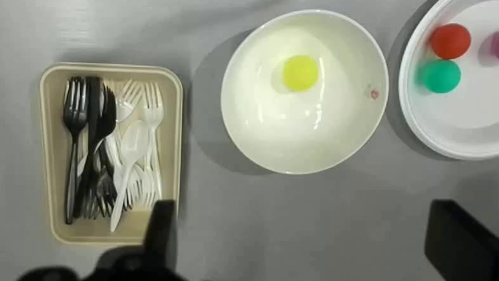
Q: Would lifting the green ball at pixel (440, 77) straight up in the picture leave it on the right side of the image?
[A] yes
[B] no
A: [A]
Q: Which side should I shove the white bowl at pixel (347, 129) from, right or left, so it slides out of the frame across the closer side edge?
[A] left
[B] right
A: [A]
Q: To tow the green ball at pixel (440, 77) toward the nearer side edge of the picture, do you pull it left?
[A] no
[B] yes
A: [A]
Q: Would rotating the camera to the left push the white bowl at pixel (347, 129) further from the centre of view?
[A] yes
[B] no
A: [A]
